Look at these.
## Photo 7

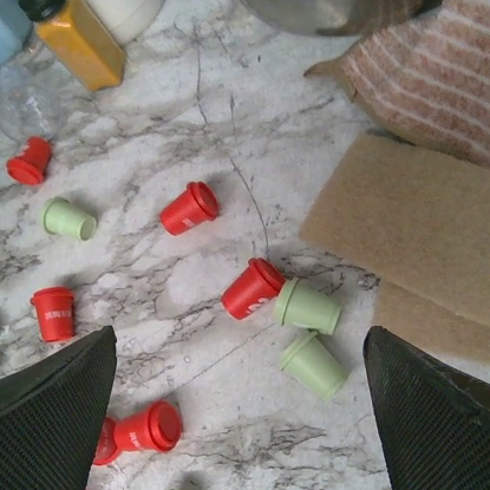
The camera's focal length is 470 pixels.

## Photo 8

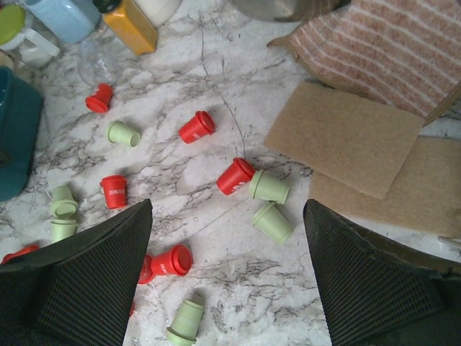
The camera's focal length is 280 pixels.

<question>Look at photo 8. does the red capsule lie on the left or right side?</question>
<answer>left</answer>
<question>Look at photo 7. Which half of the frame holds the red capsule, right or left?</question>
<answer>left</answer>
